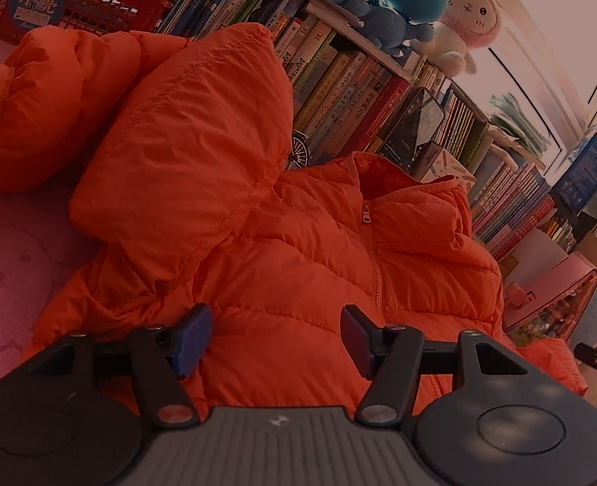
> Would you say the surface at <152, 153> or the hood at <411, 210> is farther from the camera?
It would be the hood at <411, 210>.
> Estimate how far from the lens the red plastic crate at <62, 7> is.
It's about 28.7 cm away.
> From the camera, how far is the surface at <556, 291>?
I'd say 54.7 cm.
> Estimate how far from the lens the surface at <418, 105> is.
Roughly 52.5 cm from the viewpoint.
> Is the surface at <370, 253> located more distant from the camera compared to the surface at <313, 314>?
yes
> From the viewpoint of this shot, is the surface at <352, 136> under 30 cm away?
no
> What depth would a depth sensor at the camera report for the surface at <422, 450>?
It's about 5.0 cm away.
